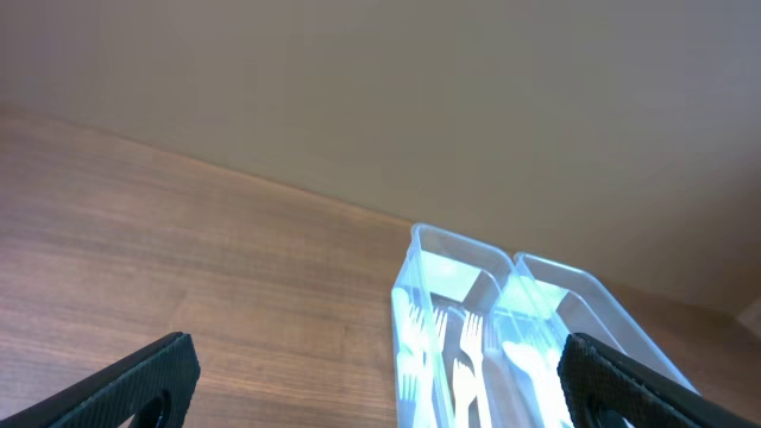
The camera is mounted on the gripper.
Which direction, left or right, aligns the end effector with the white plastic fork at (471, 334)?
right
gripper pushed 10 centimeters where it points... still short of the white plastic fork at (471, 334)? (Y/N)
Y.
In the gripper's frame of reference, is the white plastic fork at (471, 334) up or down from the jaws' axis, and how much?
Down by 27.0 centimeters.
